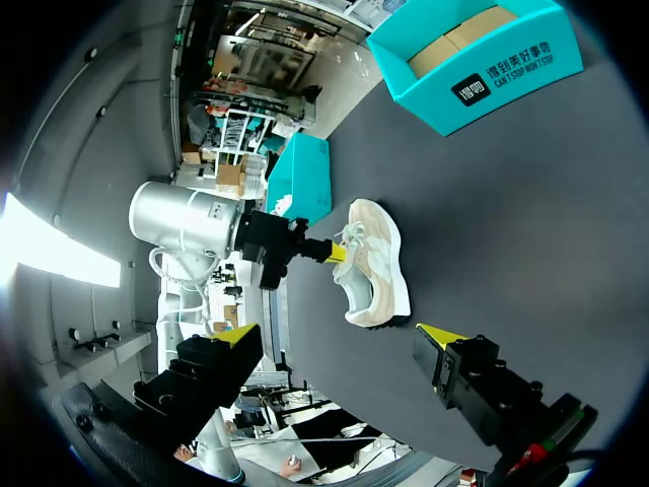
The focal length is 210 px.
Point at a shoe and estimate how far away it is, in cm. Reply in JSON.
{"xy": [370, 278], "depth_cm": 38.2}
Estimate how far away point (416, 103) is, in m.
0.260
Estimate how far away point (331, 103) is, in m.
2.540
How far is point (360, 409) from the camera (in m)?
0.488
